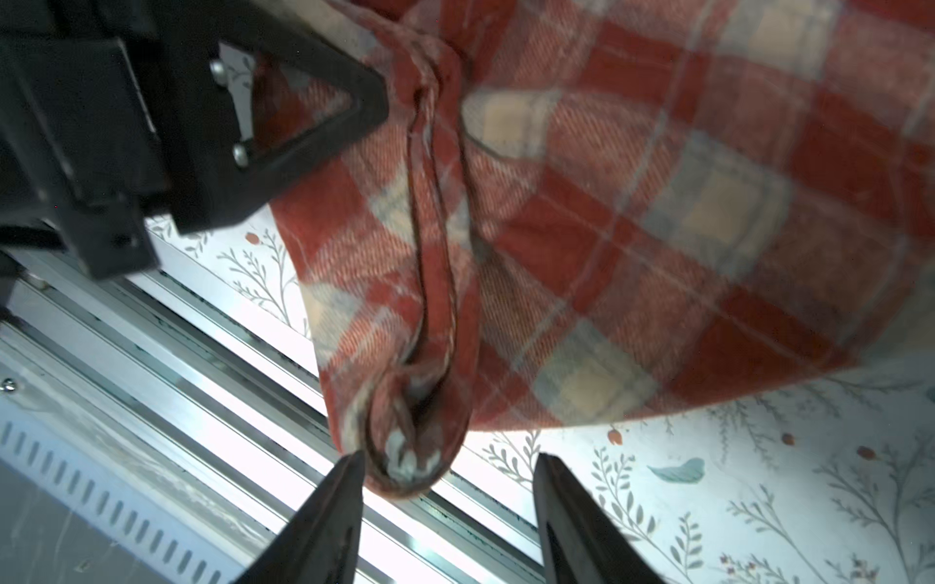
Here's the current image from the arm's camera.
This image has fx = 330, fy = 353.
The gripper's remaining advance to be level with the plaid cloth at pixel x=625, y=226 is 8.5 cm.
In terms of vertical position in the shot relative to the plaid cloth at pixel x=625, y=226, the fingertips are further down.
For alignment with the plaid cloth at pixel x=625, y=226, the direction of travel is right.
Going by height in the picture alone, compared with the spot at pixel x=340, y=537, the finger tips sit higher.
